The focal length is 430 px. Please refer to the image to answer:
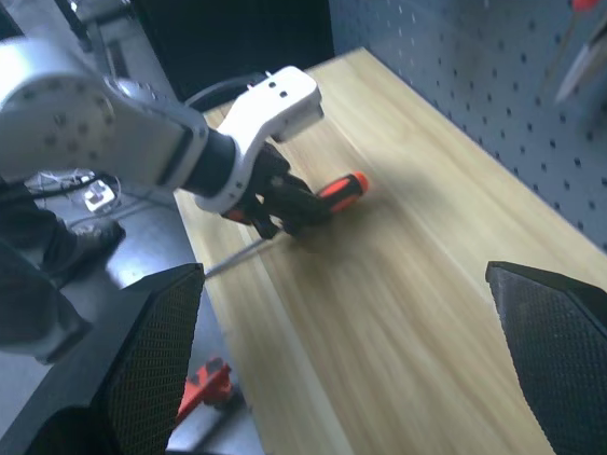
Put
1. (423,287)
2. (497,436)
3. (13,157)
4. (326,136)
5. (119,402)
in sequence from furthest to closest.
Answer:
(326,136) → (423,287) → (497,436) → (13,157) → (119,402)

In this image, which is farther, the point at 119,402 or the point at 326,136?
the point at 326,136

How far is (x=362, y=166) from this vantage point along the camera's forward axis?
0.43 meters

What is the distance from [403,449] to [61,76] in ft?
0.97

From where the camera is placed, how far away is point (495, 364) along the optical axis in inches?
11.56

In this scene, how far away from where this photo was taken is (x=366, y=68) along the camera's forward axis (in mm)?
543

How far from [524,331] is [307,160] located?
14.93 inches

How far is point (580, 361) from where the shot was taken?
71 millimetres

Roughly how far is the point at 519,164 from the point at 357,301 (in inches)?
7.48

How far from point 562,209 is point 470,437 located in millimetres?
200

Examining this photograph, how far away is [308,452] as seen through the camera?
0.28 meters

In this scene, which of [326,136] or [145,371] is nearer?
[145,371]

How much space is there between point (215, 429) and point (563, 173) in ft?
3.09

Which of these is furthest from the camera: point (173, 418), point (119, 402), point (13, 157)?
point (13, 157)

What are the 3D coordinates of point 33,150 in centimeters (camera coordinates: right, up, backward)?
(-14.1, 4.0, -22.2)

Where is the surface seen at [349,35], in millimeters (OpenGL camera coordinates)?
(66, 271, -603)

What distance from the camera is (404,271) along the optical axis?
1.150 feet

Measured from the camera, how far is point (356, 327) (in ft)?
1.08

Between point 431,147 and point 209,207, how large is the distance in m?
0.24

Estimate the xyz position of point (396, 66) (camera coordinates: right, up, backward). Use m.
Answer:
(0.111, 0.192, -0.511)

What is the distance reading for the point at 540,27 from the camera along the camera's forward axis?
291 millimetres

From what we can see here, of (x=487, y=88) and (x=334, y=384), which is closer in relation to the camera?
(x=334, y=384)

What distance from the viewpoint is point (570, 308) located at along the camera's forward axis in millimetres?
73
